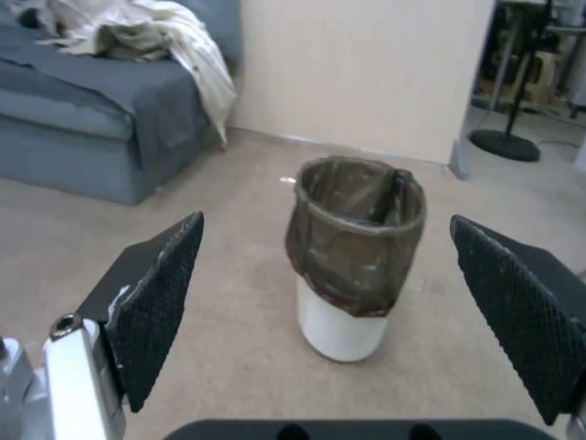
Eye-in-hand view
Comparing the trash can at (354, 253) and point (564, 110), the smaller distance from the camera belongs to the trash can at (354, 253).
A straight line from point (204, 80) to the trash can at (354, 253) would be 879 millimetres long.
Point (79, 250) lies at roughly 732 millimetres from the camera.
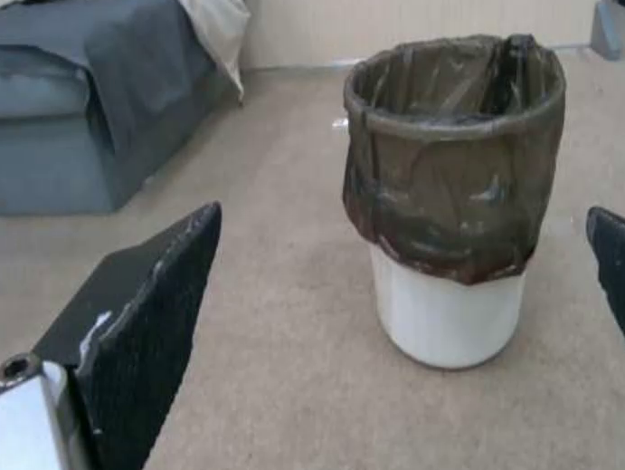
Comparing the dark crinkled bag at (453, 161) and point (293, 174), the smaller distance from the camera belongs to the dark crinkled bag at (453, 161).
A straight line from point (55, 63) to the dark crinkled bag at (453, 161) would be 699 millimetres long.
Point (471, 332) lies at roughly 483 millimetres from the camera.
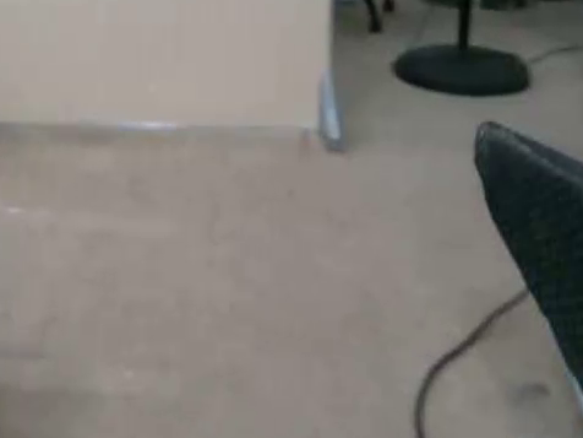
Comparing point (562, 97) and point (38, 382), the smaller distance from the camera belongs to point (38, 382).
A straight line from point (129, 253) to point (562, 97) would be 1357 millimetres long.
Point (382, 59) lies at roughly 2134 millimetres from the camera.
